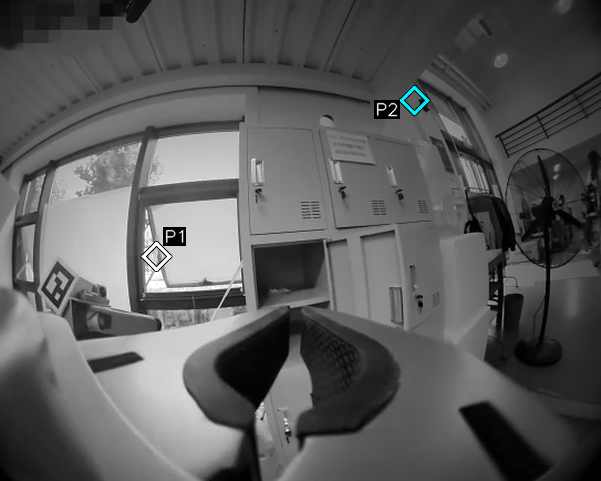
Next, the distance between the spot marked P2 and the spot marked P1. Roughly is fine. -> 360 centimeters
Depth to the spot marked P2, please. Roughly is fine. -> 165 centimeters
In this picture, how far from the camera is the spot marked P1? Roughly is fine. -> 116 centimeters
